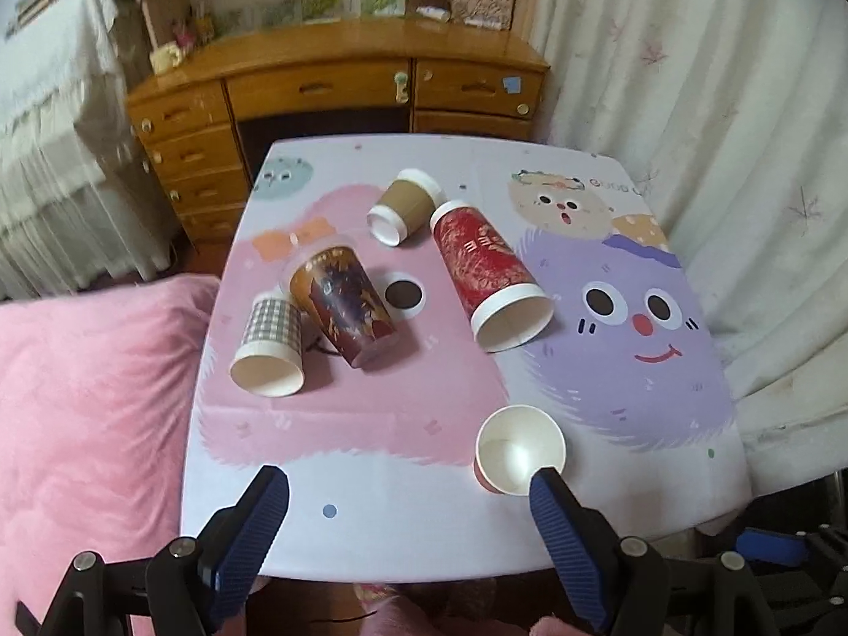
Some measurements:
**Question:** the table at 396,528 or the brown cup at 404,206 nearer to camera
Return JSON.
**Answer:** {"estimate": "table"}

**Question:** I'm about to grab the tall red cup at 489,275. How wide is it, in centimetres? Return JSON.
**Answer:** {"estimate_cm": 7.4}

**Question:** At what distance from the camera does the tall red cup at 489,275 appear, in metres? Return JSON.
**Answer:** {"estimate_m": 0.357}

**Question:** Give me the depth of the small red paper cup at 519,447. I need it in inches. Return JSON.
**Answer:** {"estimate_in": 14.1}

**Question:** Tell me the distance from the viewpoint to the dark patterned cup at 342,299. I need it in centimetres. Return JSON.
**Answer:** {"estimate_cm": 35.0}

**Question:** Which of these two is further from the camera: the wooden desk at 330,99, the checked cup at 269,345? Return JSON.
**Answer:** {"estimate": "wooden desk"}

